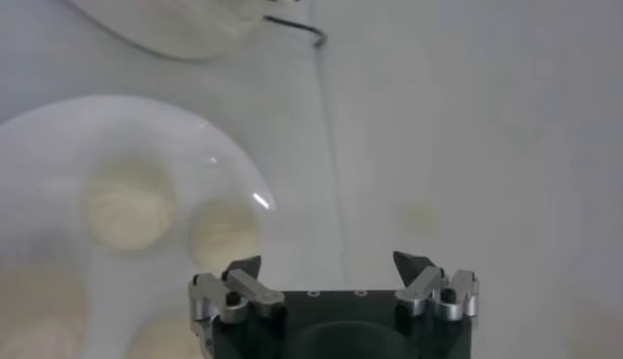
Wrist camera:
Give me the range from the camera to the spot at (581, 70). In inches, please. 14.7 inches
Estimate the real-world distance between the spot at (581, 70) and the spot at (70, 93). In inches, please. 21.1 inches
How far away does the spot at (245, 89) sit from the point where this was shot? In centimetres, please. 45.3 centimetres
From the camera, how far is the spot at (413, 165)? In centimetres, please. 49.5 centimetres
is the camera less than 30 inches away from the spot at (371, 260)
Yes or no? yes
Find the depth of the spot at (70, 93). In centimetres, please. 29.2 centimetres
